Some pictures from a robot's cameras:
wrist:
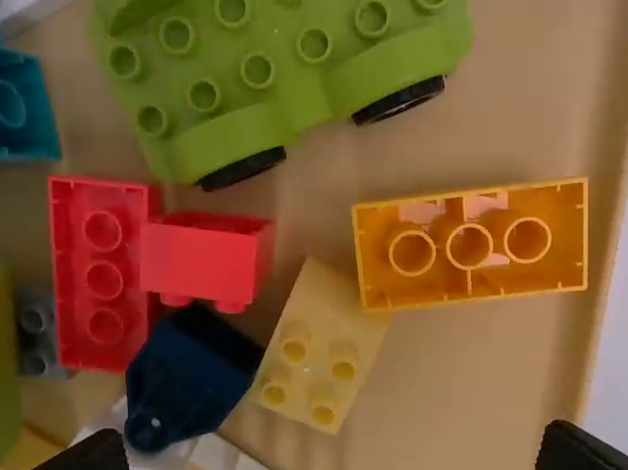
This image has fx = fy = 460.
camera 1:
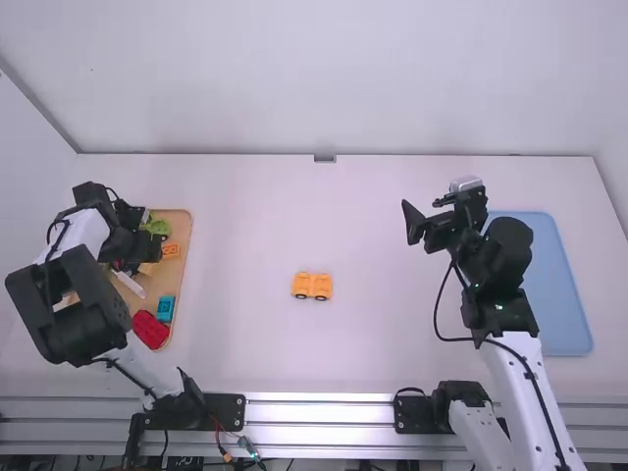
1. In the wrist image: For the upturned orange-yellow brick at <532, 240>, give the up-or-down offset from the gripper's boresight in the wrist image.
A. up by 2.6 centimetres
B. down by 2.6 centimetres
A
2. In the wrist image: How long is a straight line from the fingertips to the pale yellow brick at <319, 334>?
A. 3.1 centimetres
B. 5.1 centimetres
B
